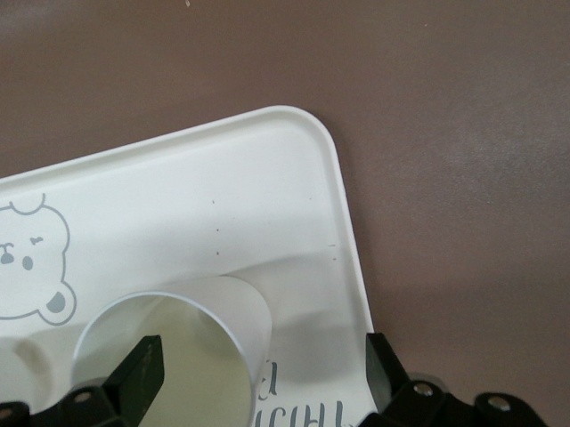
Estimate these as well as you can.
Fingers up or down in cam image for the tray at 236,196: up
the cup at 210,359 gripper-relative location (cm): 3 left, then 3 down, then 4 forward
TCP lateral offset to the tray at 236,196 (cm): 2 left
